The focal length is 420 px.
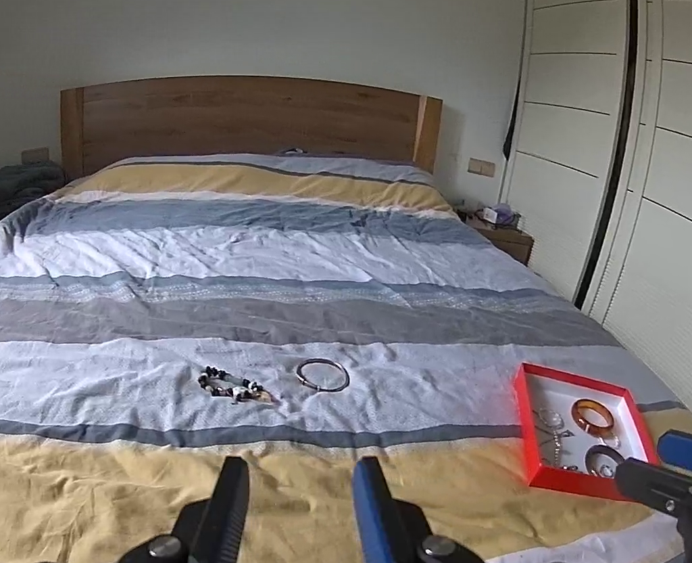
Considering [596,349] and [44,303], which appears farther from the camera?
[596,349]

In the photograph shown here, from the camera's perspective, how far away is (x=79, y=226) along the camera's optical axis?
1.036 metres

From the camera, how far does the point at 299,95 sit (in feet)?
5.990

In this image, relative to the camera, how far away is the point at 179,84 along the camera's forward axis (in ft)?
5.498

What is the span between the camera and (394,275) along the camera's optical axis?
915mm

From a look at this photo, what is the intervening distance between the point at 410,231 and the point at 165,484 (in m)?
1.127

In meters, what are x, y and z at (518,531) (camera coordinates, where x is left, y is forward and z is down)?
(-0.186, 0.342, 0.243)

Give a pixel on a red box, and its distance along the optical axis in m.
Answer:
(526,418), 0.482 m

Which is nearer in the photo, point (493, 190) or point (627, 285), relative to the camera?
point (627, 285)

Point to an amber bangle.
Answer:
(592,415)

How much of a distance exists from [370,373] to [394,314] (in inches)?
7.64

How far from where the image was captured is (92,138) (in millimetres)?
1652

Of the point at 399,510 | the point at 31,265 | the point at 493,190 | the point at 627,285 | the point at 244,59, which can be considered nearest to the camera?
the point at 399,510

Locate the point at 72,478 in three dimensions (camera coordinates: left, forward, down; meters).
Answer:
(0.266, 0.306, 0.182)

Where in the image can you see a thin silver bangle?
(323, 374)

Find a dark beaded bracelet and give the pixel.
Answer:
(235,386)

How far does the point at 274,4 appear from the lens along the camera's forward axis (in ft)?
5.467

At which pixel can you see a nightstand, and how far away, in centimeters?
(507,235), 199.2 centimeters

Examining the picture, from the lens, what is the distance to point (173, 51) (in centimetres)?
163.5

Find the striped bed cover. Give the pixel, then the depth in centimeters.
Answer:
(186, 269), 81.3 centimeters

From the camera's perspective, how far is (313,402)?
0.488 m

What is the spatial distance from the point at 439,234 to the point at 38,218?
1333 mm

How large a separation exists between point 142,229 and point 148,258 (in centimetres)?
24.3
